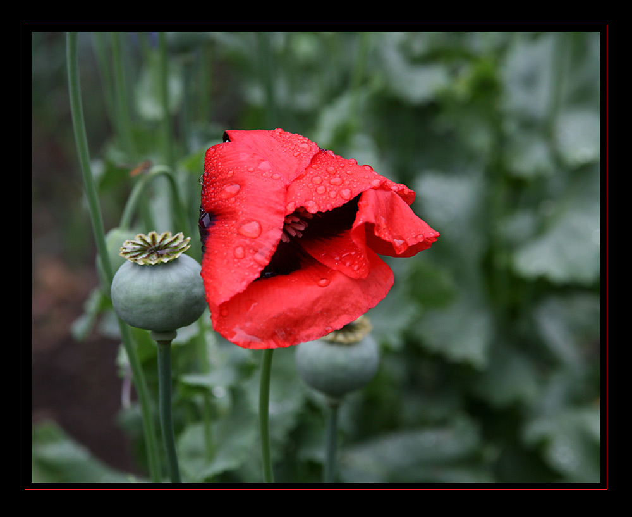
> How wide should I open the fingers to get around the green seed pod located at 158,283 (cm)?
~3.7 cm
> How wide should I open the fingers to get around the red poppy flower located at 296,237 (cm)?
~9.1 cm
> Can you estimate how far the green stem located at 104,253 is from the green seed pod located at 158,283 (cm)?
~6.2 cm
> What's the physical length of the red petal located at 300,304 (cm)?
~7.1 cm
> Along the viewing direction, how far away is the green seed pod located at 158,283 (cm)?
~36.2 cm
